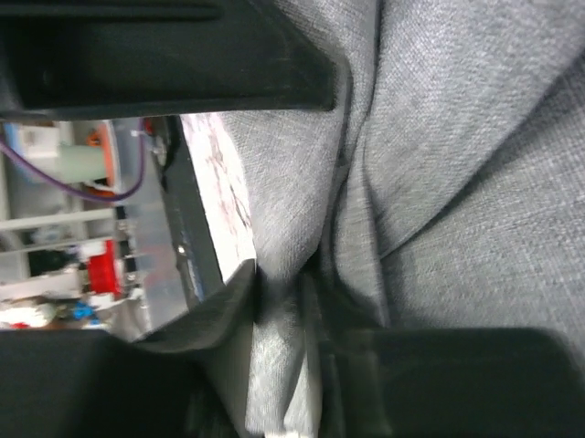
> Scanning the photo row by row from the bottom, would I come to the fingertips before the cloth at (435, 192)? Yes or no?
yes
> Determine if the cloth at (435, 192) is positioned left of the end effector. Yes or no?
no
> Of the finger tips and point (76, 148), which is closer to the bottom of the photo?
the finger tips
